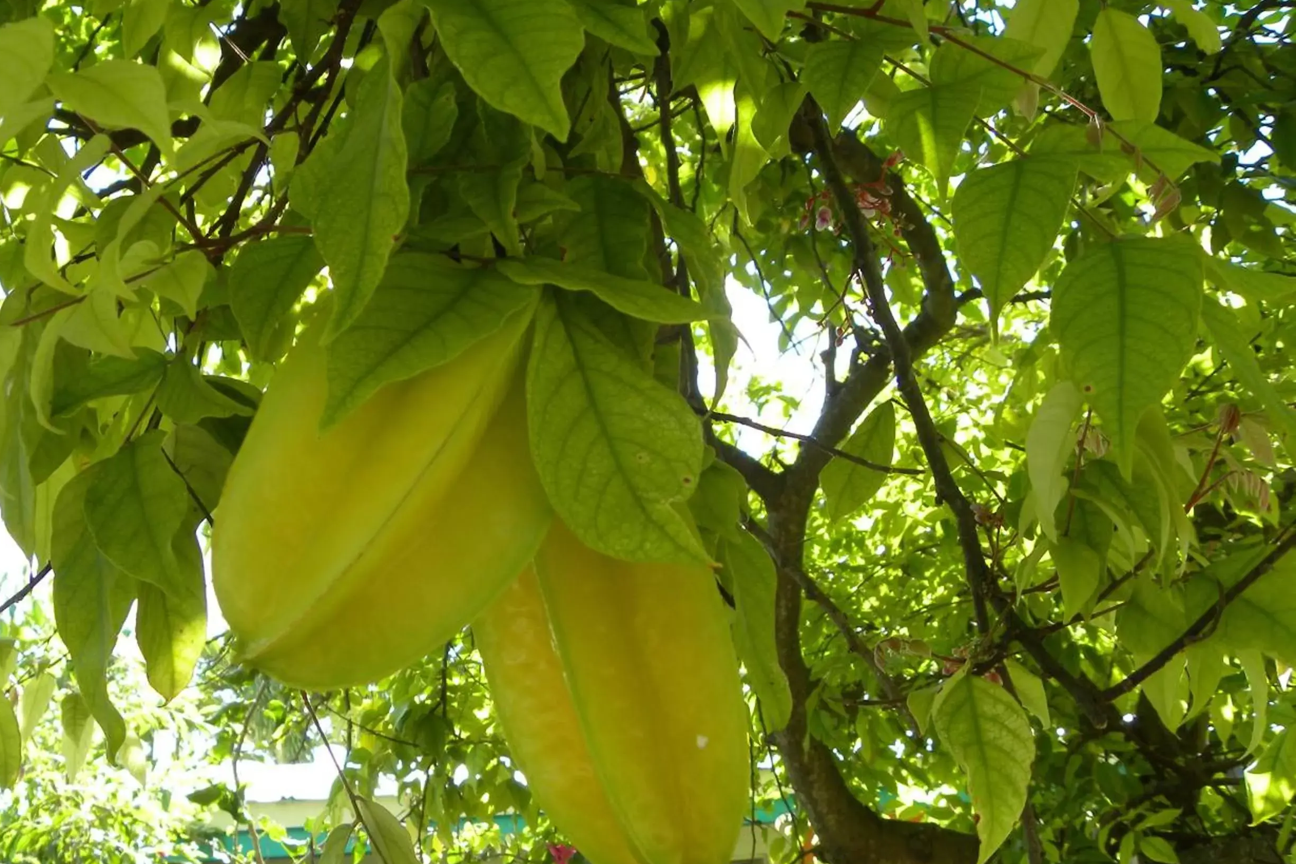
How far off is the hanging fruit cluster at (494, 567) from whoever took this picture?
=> approximately 44.4 centimeters
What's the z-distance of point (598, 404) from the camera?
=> approximately 43.2 centimeters
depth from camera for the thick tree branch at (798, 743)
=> approximately 146.2 centimeters
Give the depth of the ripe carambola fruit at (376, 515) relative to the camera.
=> approximately 43.9 centimeters
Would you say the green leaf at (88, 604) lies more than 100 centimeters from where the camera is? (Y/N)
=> N
